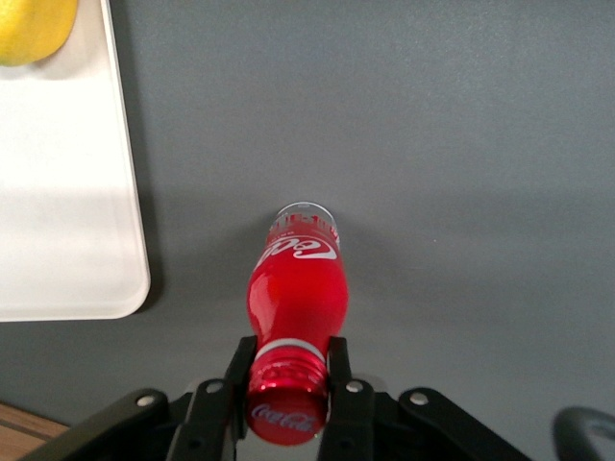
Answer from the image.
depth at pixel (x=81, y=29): 23.7 centimeters
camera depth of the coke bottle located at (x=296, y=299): 16.1 centimeters
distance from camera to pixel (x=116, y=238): 27.6 centimeters
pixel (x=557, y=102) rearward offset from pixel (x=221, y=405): 15.4 centimeters
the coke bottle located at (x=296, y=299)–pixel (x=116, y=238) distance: 18.3 centimeters
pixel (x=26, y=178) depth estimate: 26.2 centimeters
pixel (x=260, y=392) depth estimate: 11.8 centimeters
